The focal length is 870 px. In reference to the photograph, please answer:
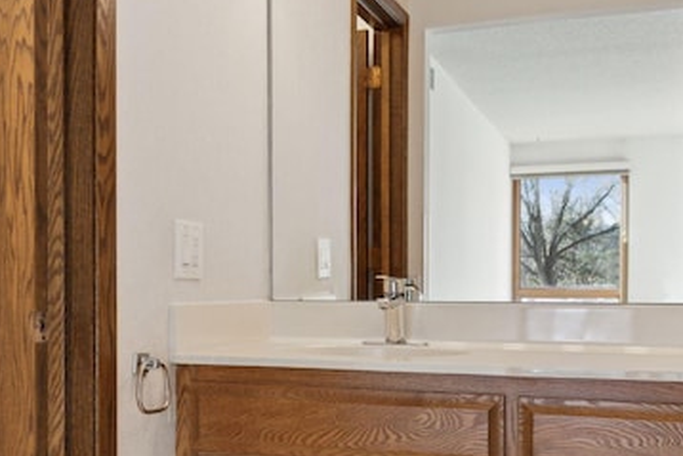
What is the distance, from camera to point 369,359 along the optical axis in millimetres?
1653

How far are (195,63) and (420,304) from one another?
0.80 meters

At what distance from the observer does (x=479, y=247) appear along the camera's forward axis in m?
2.13

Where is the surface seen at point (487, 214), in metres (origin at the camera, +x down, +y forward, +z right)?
(-0.03, 2.13, 0.35)

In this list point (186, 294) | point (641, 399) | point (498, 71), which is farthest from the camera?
point (498, 71)

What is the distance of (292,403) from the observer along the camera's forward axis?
1685 millimetres

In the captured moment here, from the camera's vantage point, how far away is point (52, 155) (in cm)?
153

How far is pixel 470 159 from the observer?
218cm

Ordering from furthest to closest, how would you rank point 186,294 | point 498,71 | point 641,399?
point 498,71 → point 186,294 → point 641,399

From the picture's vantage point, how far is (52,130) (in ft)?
5.03

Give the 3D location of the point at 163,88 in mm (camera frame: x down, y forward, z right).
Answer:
(-281, 1752, -362)

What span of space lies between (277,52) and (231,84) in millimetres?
264

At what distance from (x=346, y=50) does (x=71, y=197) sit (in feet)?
3.34

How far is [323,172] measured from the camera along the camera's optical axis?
2.29 m

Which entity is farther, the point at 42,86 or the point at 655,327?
the point at 655,327

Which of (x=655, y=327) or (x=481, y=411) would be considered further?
(x=655, y=327)

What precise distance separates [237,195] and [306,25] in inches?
21.0

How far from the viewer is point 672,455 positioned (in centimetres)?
148

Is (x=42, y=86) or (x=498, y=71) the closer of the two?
(x=42, y=86)

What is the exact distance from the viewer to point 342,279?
7.36ft

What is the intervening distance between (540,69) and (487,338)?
2.13 feet

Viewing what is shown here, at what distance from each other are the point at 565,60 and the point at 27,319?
1.42 m

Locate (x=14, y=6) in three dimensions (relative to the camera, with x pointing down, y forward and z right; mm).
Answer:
(-542, 2098, -800)
